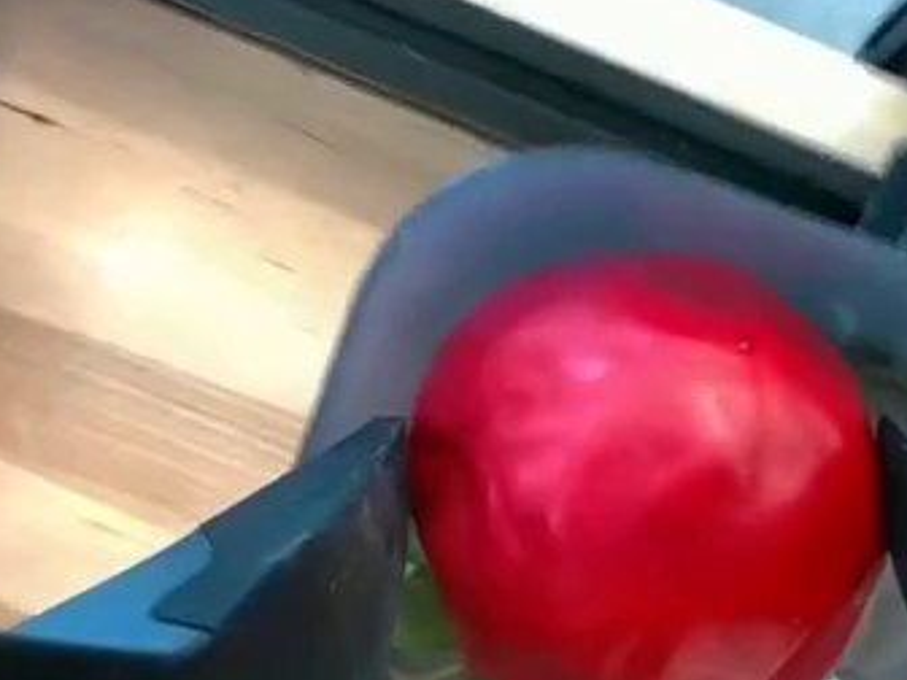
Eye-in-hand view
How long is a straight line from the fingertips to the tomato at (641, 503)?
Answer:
It's 0.017 m.
